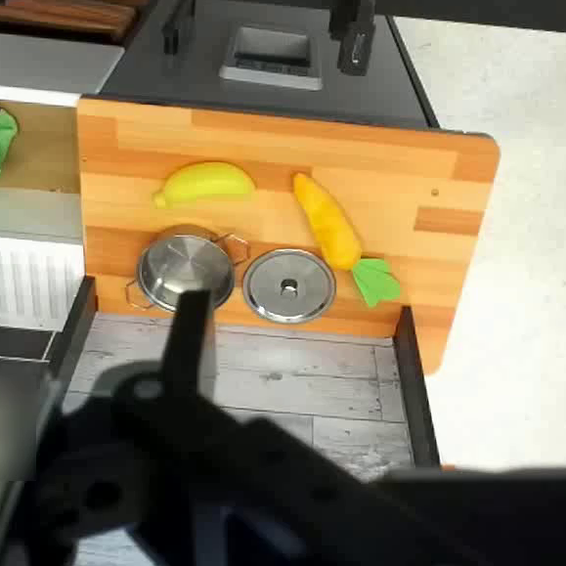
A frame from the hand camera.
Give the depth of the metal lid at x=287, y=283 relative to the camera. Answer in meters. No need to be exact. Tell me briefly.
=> Measured from the camera, the metal lid at x=287, y=283 is 0.75 m away.
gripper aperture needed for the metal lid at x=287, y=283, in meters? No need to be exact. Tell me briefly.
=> The metal lid at x=287, y=283 has a width of 0.10 m.
